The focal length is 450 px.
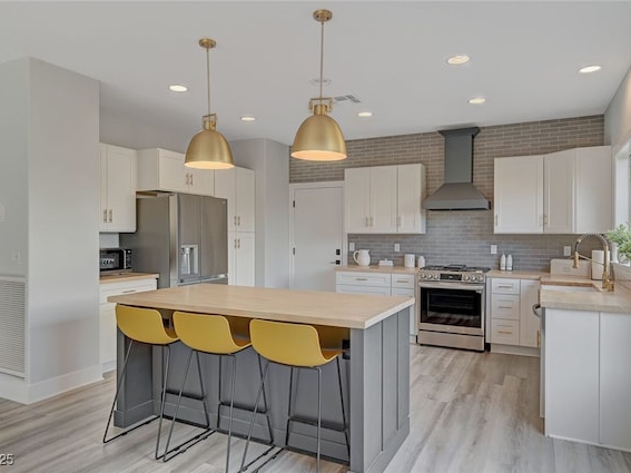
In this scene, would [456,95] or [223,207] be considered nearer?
[456,95]

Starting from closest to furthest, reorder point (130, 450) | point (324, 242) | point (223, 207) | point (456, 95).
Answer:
point (130, 450) < point (456, 95) < point (223, 207) < point (324, 242)

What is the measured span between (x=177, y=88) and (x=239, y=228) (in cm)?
231

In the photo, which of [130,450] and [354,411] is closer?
[354,411]

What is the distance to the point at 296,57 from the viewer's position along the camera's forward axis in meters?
3.38

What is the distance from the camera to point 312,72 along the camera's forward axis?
146 inches

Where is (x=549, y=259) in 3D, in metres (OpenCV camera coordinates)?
(2.76, 0.28, 5.33)

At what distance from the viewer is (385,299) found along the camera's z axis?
2.77 metres

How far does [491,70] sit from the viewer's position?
12.0ft

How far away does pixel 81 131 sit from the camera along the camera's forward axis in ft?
12.5

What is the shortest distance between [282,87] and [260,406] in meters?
2.75

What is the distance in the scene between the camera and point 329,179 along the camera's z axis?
21.7ft

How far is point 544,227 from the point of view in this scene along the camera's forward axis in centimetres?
507

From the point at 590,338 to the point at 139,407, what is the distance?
301 centimetres

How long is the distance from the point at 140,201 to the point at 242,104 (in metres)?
1.49

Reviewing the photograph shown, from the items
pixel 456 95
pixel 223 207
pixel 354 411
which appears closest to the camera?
pixel 354 411

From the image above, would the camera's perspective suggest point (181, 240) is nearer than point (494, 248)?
Yes

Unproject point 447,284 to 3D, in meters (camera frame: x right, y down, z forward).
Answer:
(1.52, 0.55, 5.19)

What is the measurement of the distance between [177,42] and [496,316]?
4.22m

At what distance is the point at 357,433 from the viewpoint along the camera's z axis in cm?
230

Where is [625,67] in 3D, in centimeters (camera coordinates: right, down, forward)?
(246, -134, 359)

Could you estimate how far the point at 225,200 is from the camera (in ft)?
18.2

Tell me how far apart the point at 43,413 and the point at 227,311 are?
190 centimetres
